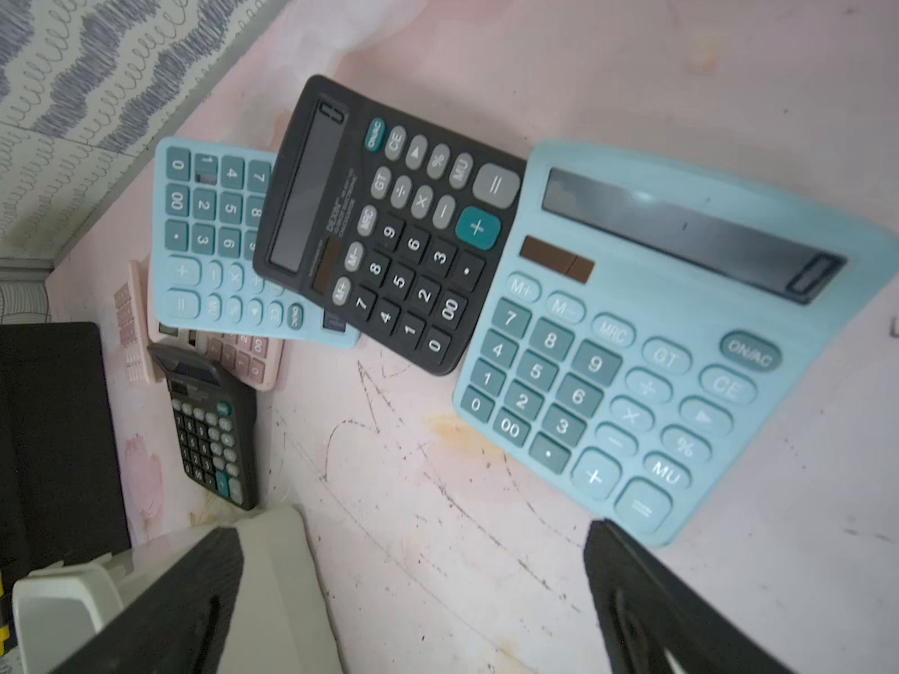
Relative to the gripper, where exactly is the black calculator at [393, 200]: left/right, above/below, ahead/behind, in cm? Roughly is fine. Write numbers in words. left one centimetre, up five centimetres, forward sixteen centimetres
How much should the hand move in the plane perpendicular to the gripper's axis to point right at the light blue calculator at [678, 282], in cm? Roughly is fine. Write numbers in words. right ten centimetres, up four centimetres
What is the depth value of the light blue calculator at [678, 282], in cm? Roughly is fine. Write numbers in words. fifteen centimetres
